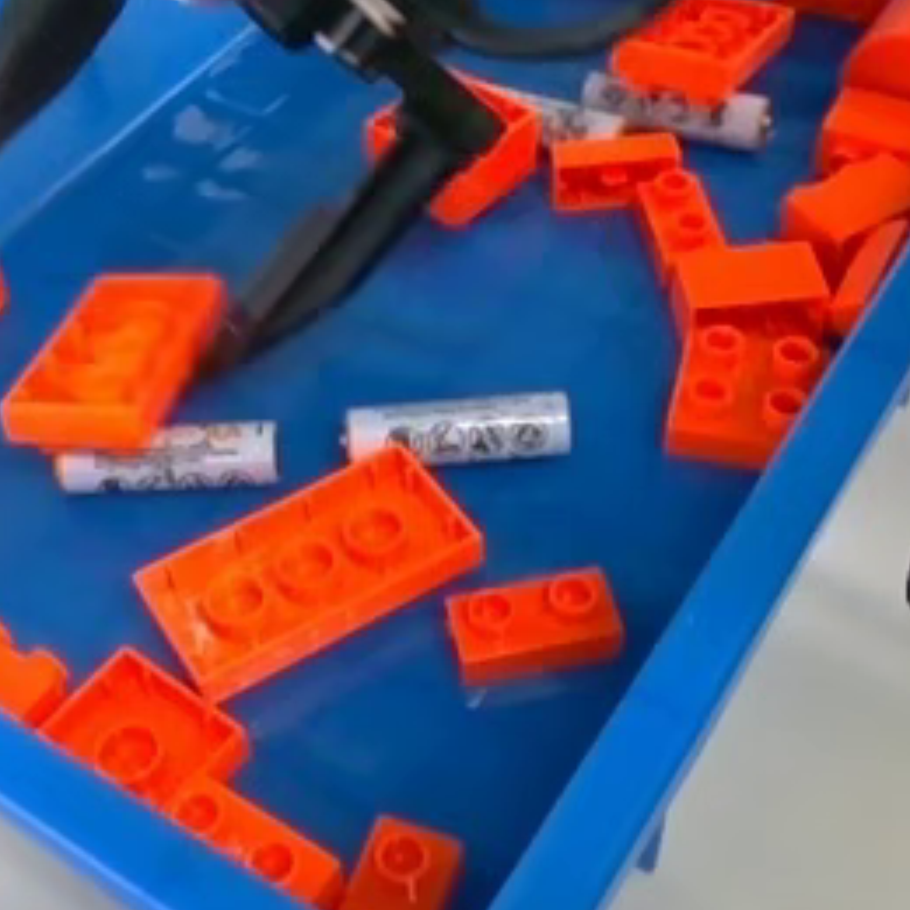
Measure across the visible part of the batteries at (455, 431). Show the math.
Real span ≈ 4.5 cm
Edge pixels: (344, 440), (571, 423)
Apparent span = sqrt((571 - 344)^2 + (440 - 423)^2) = 228 px
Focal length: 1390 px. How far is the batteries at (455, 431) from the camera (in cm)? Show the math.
Depth = focal length * real span / apparent span = 1390 * 4.5 / 228 = 27.4 cm
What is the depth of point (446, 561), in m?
0.258
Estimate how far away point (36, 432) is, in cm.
27.8
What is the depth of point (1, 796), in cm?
18.7
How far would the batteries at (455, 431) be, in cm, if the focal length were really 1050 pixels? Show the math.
Depth = focal length * real span / apparent span = 1050 * 4.5 / 228 = 20.7 cm
